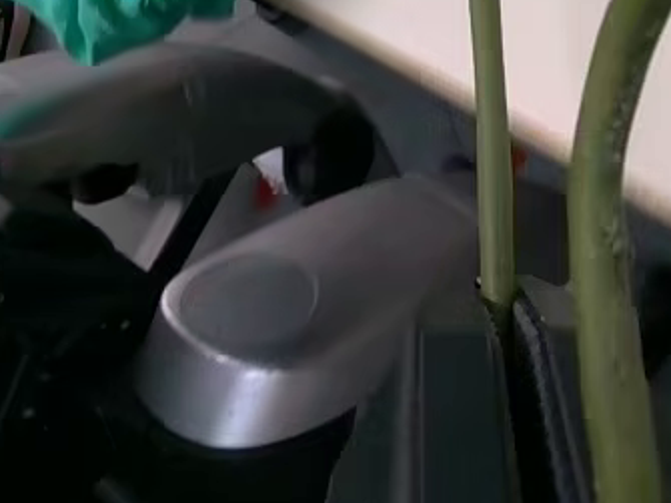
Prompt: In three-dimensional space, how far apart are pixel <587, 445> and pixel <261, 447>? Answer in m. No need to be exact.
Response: Estimated: 0.24 m.

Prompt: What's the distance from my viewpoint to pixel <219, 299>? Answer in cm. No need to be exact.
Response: It's 30 cm away.

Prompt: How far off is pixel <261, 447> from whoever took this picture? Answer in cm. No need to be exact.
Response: The depth is 29 cm.

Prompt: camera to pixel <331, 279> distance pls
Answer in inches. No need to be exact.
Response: It's about 12 in away.

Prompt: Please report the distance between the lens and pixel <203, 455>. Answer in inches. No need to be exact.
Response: It's roughly 12 in from the lens.

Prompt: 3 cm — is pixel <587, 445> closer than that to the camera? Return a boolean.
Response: false

